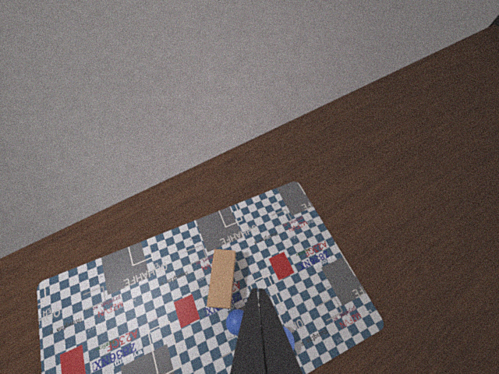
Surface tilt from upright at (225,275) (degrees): 90 degrees
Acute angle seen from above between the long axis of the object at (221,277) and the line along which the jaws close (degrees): 86 degrees
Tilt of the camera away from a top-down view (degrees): 28 degrees
